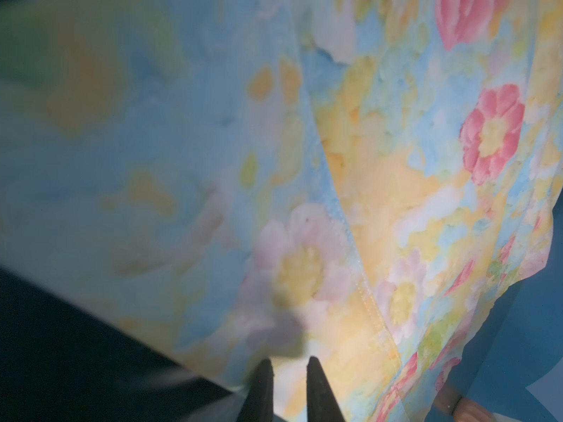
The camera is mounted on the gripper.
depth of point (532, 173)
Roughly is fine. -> 0.18 meters
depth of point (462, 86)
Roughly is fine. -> 0.10 meters
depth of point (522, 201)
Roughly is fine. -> 0.18 meters
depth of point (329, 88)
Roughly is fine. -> 0.07 meters
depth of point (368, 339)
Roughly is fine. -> 0.12 meters
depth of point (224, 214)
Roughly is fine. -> 0.07 meters
